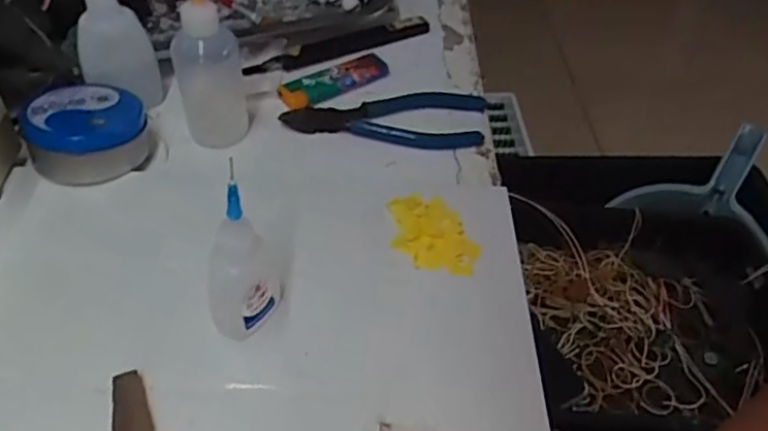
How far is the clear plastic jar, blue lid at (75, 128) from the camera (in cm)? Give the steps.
Opposite edges: (19, 132), (149, 132)
True size across the line of sight: about 7.5 cm
Size in the image = 149 - 19 = 130 px
Focal length: about 650 px
Distance = focal length * true size / size in the image = 650 * 7.5 / 130 = 37.5 cm
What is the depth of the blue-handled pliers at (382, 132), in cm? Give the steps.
Opposite edges: (284, 112), (483, 112)
True size across the line of sight: about 12.7 cm
Size in the image = 483 - 284 = 199 px
Distance = focal length * true size / size in the image = 650 * 12.7 / 199 = 41.5 cm
